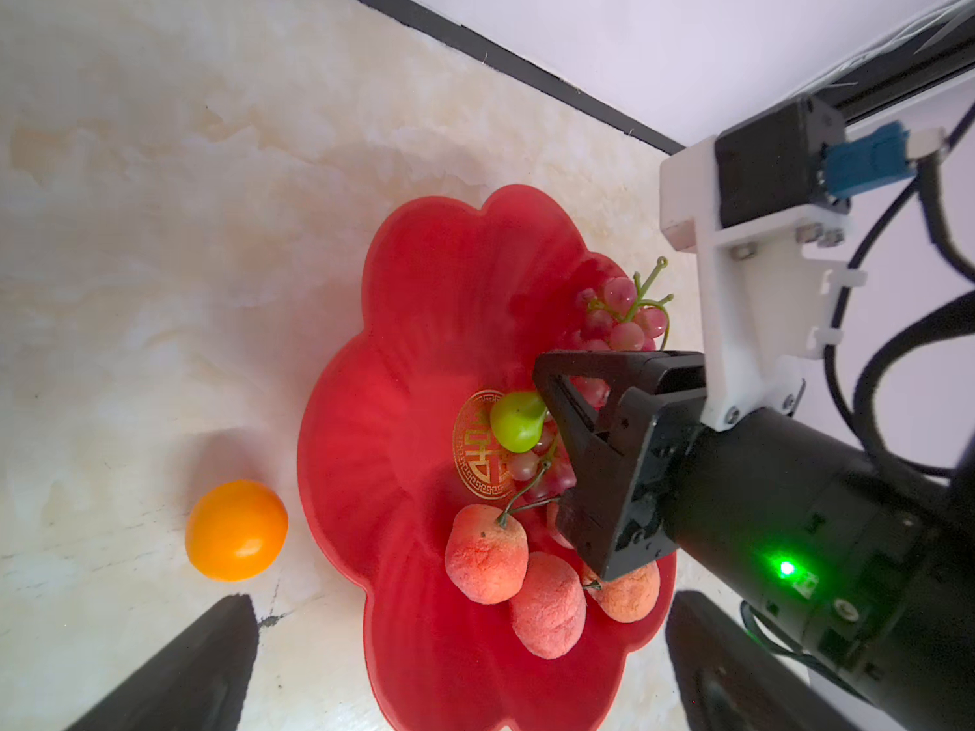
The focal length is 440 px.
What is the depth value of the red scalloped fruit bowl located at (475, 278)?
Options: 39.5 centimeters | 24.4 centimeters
24.4 centimeters
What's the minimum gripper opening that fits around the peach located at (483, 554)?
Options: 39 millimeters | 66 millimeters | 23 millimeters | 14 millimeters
39 millimeters
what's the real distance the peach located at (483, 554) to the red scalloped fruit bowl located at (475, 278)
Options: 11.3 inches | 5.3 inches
5.3 inches
